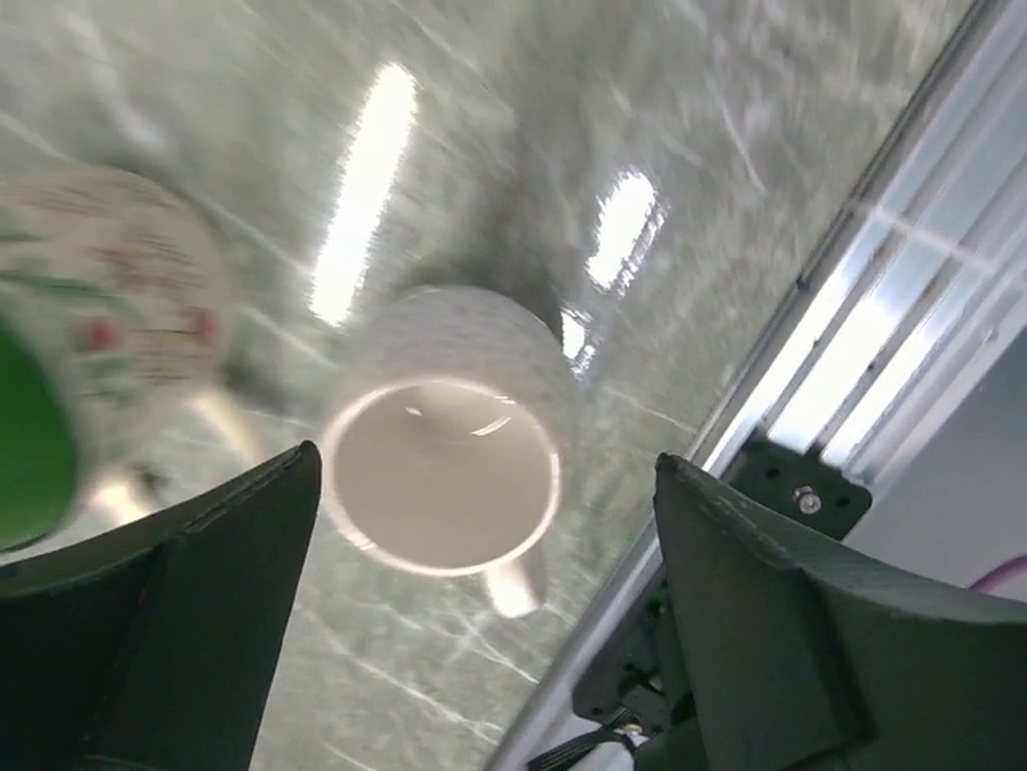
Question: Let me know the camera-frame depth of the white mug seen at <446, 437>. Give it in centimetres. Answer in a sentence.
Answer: The distance from the camera to the white mug seen at <446, 437> is 29.5 centimetres.

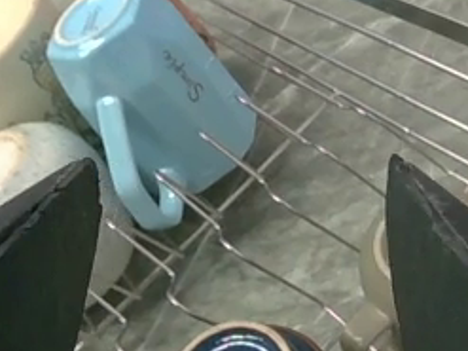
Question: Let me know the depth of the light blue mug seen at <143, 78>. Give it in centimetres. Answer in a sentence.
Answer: The distance from the camera to the light blue mug seen at <143, 78> is 38.0 centimetres.

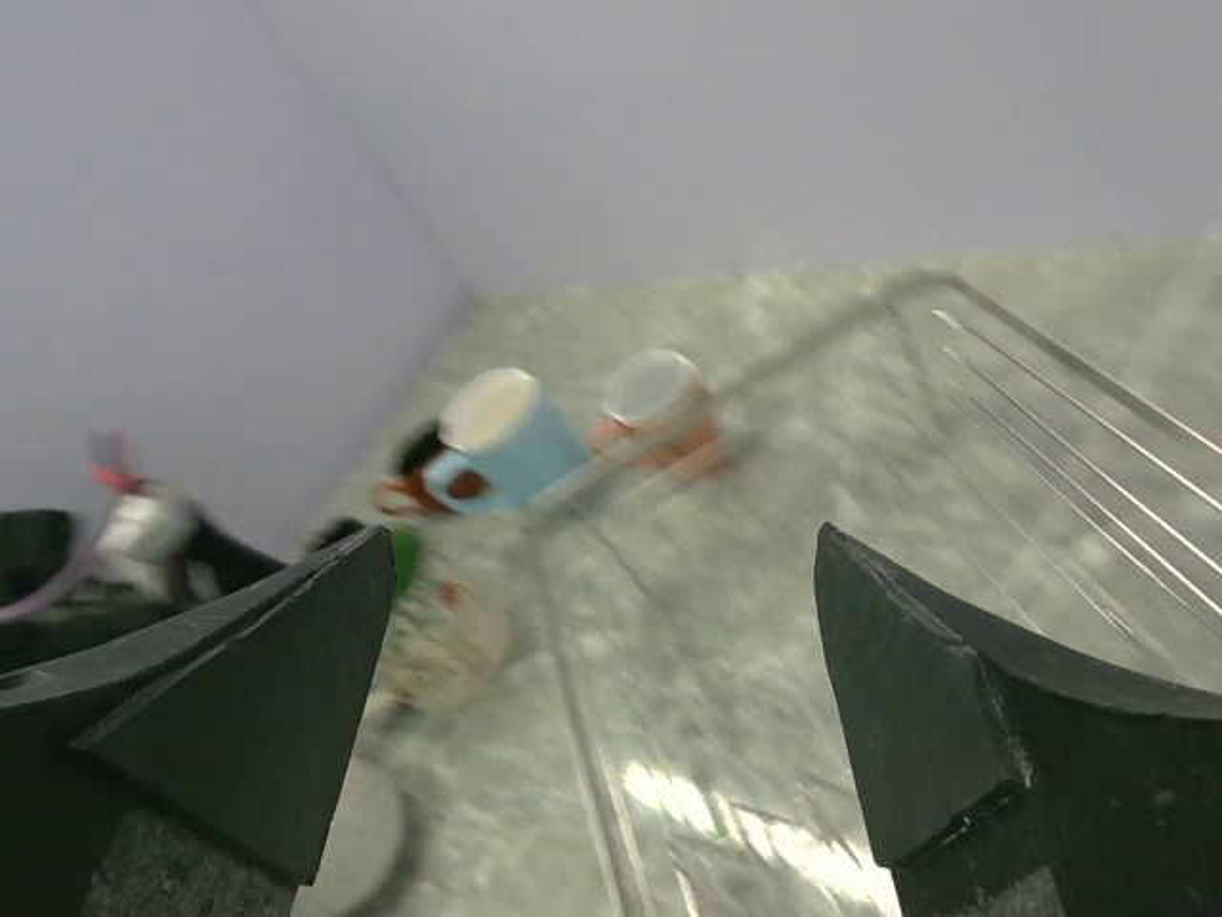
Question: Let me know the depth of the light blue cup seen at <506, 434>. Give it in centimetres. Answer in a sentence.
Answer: The distance from the camera to the light blue cup seen at <506, 434> is 56.3 centimetres.

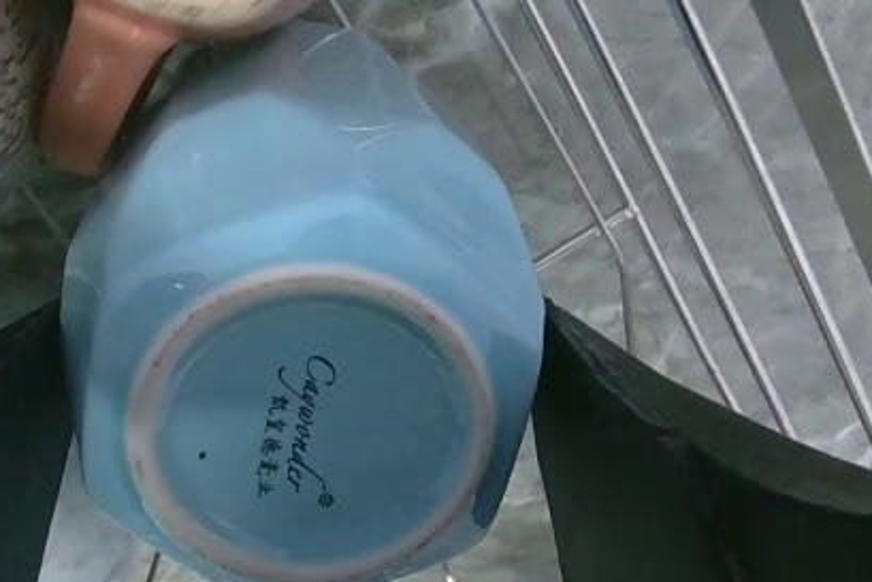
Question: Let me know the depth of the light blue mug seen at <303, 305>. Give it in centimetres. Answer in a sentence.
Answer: The distance from the camera to the light blue mug seen at <303, 305> is 10.1 centimetres.

